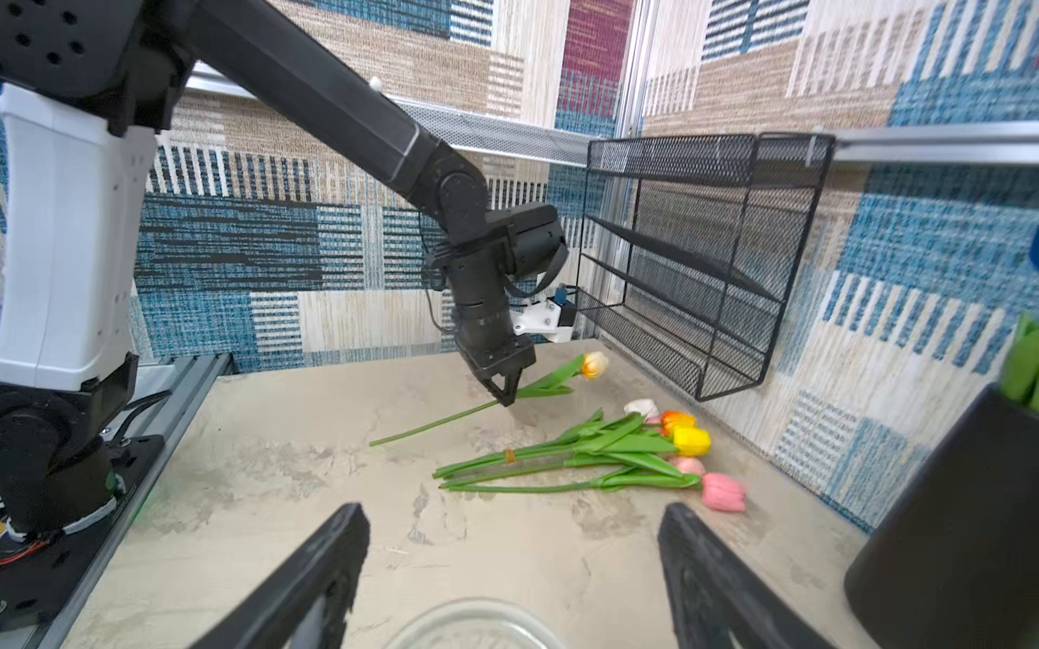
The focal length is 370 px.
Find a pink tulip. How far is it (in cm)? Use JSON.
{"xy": [723, 490], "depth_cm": 40.6}
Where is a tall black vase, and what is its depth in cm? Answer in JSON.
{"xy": [943, 573], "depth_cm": 26.7}
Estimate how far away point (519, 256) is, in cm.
36.6
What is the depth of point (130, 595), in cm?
28.7
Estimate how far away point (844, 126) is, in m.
0.43
